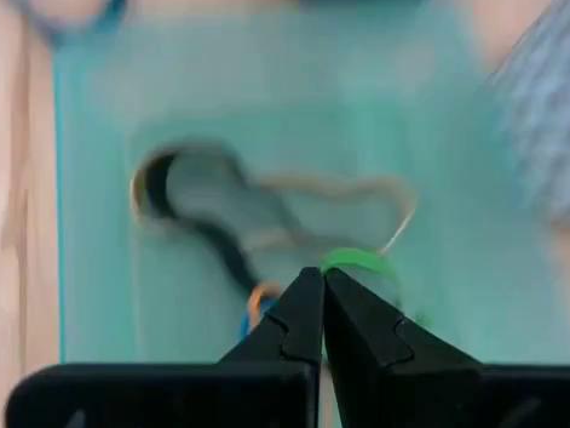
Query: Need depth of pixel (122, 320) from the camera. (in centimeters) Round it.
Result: approximately 20 centimeters
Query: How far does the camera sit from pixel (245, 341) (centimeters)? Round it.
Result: approximately 7 centimeters
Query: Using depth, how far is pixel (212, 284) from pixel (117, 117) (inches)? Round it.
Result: approximately 4 inches
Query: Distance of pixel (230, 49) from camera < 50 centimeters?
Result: yep
